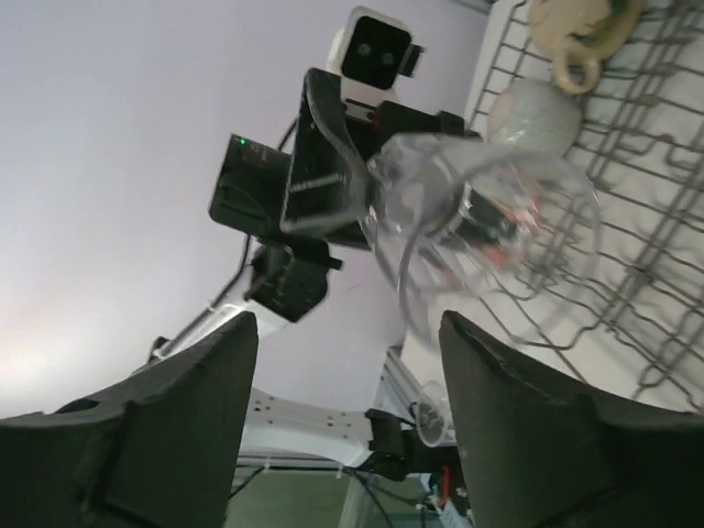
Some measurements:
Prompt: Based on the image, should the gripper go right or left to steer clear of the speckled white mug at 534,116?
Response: Left

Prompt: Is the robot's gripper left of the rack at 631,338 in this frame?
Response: Yes

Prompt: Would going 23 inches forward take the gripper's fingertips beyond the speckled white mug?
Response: Yes

